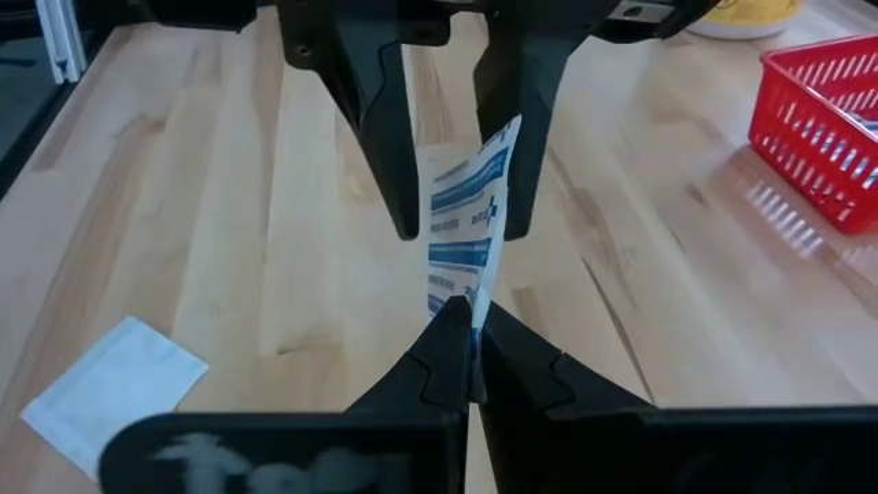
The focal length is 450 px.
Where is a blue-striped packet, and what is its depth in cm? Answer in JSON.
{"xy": [473, 228], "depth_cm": 11.2}
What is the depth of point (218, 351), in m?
0.221
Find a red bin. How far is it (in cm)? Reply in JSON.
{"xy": [812, 139], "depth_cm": 24.3}
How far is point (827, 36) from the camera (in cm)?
37.5
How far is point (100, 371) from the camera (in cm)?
21.7
